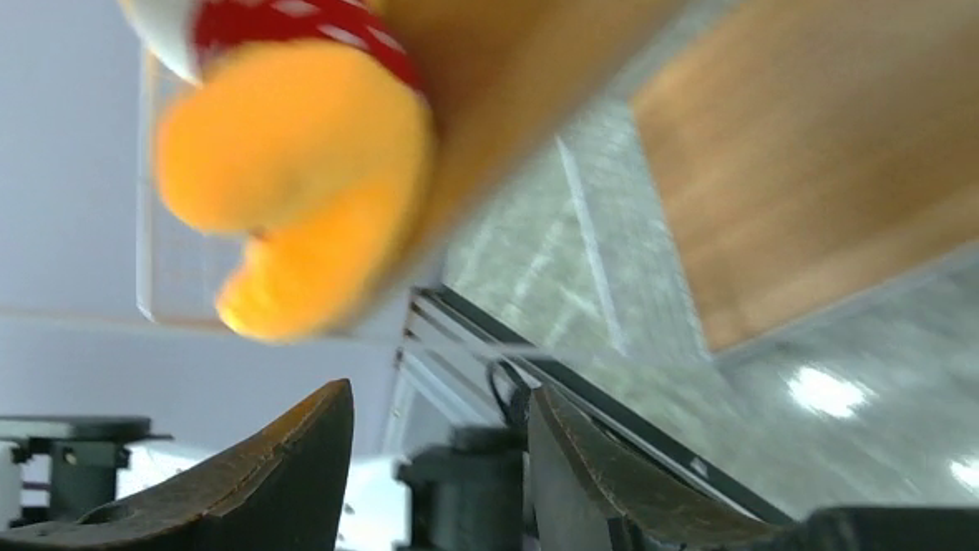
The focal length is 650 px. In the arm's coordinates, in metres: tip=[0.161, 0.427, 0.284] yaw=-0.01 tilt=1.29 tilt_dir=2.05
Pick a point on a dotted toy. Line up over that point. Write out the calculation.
Dotted toy: pixel (292, 140)
Where the gripper would land: (966, 403)
Error right in the picture ≈ -0.010 m
Error up in the picture ≈ 0.058 m
Picture right, in the arm's axes = (cos(yaw), sin(yaw)) = (cos(-0.01), sin(-0.01)) = (1.000, -0.010)
Picture up, in the arm's axes = (-sin(yaw), cos(yaw)) = (0.010, 1.000)
Move = error right × picture right + error up × picture up = -0.010 × (1.000, -0.010) + 0.058 × (0.010, 1.000) = (-0.009, 0.058) m
Target = tip + move = (0.161, 0.427) + (-0.009, 0.058) = (0.152, 0.485) m
Distance to move = √((-0.009)² + 0.058²) = 0.059 m
Already lined up (within 0.02 m)? 0.059 ≥ 0.02, so no
